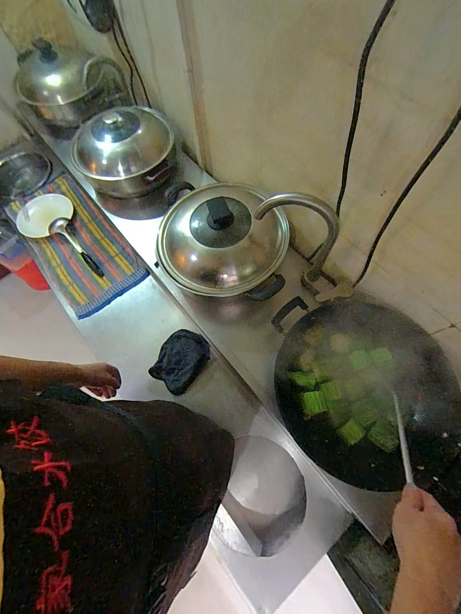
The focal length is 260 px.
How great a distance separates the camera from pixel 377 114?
414mm

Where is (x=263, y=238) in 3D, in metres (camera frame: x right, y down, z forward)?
(0.083, -0.171, 0.658)

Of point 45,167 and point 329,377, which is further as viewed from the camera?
point 45,167

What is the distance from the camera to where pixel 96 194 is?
2.799 feet

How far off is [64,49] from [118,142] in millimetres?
519

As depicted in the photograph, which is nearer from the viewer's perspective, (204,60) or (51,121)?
(204,60)

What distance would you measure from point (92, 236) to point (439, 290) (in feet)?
3.42

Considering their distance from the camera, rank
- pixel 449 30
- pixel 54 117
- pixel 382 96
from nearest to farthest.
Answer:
1. pixel 449 30
2. pixel 382 96
3. pixel 54 117

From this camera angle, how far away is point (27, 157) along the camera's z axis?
1.05 m

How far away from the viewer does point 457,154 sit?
0.36 meters

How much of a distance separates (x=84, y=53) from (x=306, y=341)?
3.906 feet

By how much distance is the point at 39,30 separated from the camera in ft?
3.07

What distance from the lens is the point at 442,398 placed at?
56.8cm

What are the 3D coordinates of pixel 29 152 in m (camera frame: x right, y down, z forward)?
(-0.792, -0.610, 1.034)

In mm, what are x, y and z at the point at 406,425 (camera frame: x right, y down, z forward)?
(382, 256, 568)

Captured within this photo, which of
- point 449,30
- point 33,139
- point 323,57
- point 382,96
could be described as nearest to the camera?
point 449,30

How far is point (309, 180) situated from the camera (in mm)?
548

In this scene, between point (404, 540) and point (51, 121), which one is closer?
point (404, 540)

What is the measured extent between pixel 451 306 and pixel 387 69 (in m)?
0.42

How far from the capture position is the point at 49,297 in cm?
137.7

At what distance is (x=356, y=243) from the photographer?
60.0cm

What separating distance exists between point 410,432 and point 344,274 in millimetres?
386

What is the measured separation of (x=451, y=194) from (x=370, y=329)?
1.080ft
